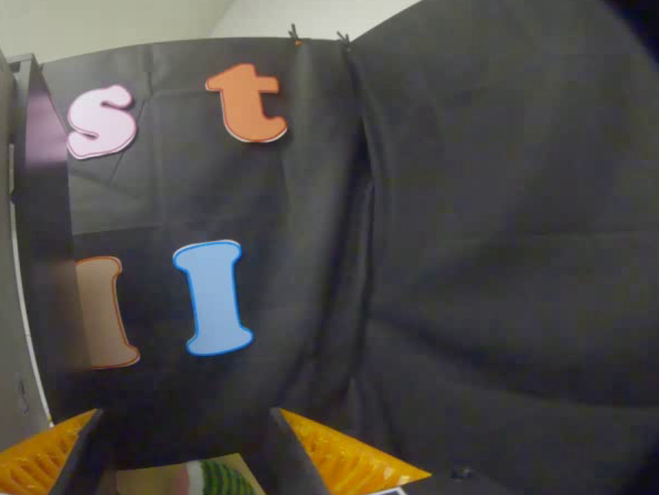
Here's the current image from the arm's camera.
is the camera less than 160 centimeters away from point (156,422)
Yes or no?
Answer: Yes
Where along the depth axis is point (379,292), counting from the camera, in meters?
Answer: 0.911
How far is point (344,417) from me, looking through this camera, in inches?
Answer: 37.8
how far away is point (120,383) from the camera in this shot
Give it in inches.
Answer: 29.2
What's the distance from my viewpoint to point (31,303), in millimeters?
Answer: 291
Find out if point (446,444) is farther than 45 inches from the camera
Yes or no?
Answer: No
